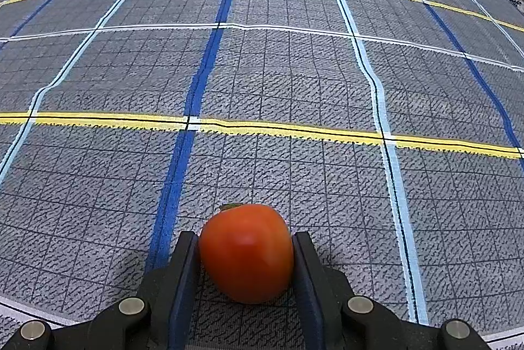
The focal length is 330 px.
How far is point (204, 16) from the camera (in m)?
0.249
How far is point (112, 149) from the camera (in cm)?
16.2
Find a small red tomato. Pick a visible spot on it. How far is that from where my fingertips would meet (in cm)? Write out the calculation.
Where the fingertips would meet: pixel (244, 249), depth ≈ 12.9 cm
Small red tomato: pixel (245, 245), depth ≈ 9.9 cm
Forward = object depth − fingertip depth = 9.9 − 12.9 = -3.0 cm
Right of the fingertips ≈ 0.0 cm
Down from the fingertips ≈ -1.0 cm
Distance = √(forward² + right² + down²) = √((-3.0)² + 0.0² + (-1.0)²) = 3.2 cm
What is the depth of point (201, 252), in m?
0.108
